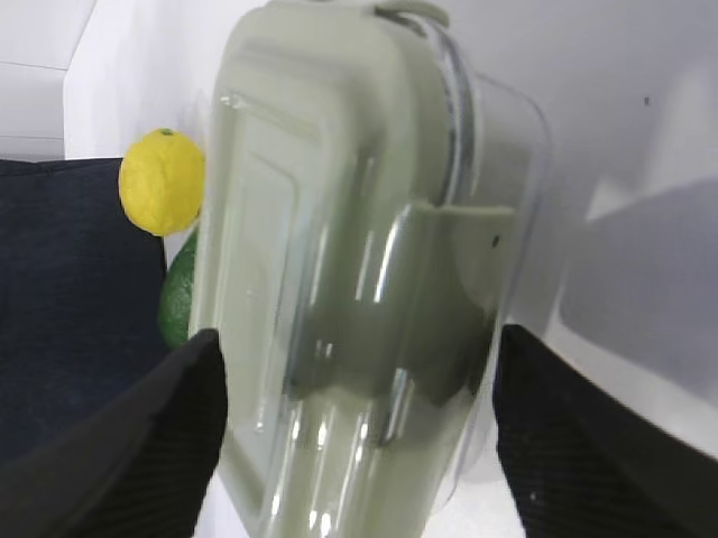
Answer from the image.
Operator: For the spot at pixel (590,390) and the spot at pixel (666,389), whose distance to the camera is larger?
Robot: The spot at pixel (666,389) sits farther back.
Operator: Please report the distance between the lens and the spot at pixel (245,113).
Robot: The spot at pixel (245,113) sits about 5.6in away.
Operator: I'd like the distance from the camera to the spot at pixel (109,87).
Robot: 23.7in.
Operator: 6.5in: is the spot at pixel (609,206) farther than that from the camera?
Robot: no
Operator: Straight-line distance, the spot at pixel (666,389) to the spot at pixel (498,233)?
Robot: Just about 2.1in.
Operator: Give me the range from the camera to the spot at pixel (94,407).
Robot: Estimated at 14.1in.
